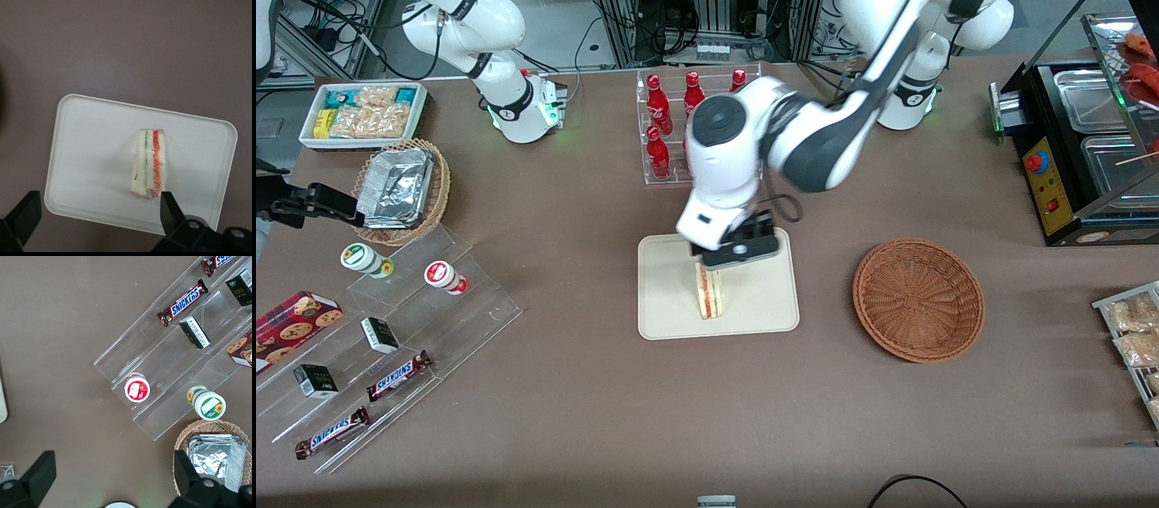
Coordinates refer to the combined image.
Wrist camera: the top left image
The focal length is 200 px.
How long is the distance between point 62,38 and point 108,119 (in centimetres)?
19.4

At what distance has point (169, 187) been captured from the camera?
431 millimetres

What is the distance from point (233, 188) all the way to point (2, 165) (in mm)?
498

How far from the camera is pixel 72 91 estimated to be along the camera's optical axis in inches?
16.73

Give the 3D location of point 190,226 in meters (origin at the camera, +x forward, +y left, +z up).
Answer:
(0.103, -0.032, -0.051)

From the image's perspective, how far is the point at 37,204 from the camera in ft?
0.459

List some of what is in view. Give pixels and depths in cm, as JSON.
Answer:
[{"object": "cream tray", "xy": [84, 158], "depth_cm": 43.1}, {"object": "sandwich", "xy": [149, 163], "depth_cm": 37.0}]

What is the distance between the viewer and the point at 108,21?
417mm

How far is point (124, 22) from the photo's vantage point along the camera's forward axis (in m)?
0.417

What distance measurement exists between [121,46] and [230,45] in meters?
0.219

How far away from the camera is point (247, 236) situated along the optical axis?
9.4 centimetres

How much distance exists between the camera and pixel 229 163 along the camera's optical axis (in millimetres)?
428

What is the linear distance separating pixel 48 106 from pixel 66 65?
0.307ft

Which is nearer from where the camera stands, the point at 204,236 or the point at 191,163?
the point at 204,236

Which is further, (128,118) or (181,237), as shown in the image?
(128,118)

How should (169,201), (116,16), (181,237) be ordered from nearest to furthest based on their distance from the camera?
1. (181,237)
2. (169,201)
3. (116,16)

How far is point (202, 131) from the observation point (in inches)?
16.73

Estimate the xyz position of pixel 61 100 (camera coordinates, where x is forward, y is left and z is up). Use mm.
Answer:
(421, 135, 54)
